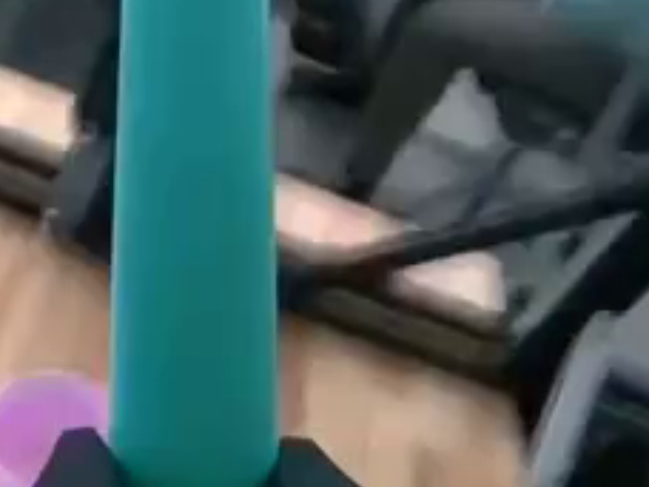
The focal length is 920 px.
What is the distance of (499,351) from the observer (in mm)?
947

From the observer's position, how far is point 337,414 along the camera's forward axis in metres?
0.790

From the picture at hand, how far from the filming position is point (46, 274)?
75.3 centimetres

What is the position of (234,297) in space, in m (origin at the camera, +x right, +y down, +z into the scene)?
(-0.010, 0.006, 0.103)

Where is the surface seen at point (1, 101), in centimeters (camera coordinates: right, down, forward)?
(-33.4, -14.9, 92.8)

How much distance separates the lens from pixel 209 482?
0.322ft

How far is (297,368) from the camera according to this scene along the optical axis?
813 millimetres

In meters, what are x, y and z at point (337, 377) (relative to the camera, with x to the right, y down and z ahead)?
(0.009, 0.119, 0.827)

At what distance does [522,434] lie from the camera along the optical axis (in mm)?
887

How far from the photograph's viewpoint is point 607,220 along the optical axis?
978mm

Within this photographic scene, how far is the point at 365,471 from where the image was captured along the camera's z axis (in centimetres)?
75.4

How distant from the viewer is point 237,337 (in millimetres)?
103

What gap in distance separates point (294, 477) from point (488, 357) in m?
0.857
